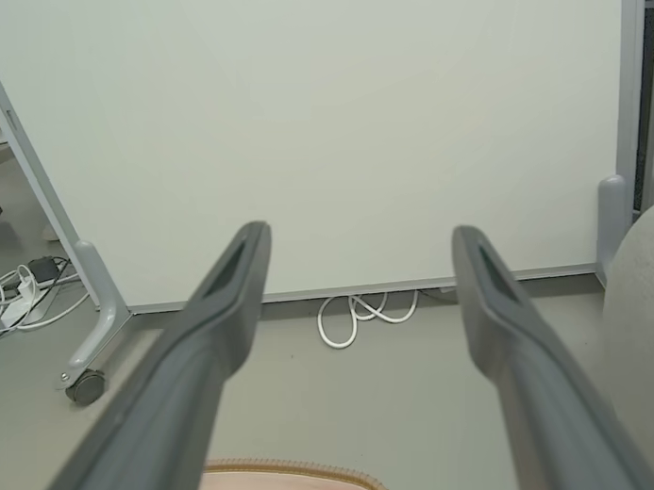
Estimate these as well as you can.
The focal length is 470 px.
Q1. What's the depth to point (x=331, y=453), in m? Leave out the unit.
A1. 0.688

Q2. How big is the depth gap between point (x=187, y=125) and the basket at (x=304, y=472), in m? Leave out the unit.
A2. 0.275

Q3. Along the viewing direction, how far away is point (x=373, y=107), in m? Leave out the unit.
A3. 0.695

